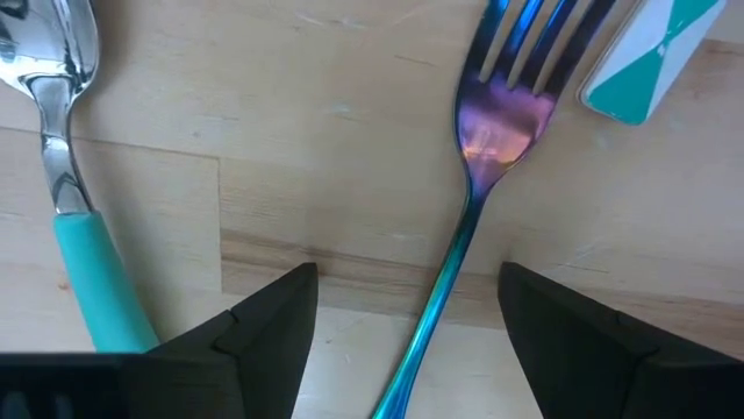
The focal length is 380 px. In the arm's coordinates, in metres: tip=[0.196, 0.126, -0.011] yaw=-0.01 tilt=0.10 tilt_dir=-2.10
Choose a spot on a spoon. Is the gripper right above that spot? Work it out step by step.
Spoon: at (58, 140)
Where the gripper would land: (408, 268)
Error right in the picture: about -0.090 m
Error up in the picture: about 0.039 m
Picture right, in the arm's axes = (cos(yaw), sin(yaw)) = (cos(-0.01), sin(-0.01)) = (1.000, -0.010)
Picture up, in the arm's axes = (-sin(yaw), cos(yaw)) = (0.010, 1.000)
Move = error right * picture right + error up * picture up = -0.090 * (1.000, -0.010) + 0.039 * (0.010, 1.000) = (-0.090, 0.040) m
Target = tip + move = (0.196, 0.126) + (-0.090, 0.040) = (0.106, 0.166) m
Length of the move = sqrt((-0.090)^2 + 0.040^2) = 0.098 m
Lined up (within 0.02 m)? 0.098 >= 0.02, so no
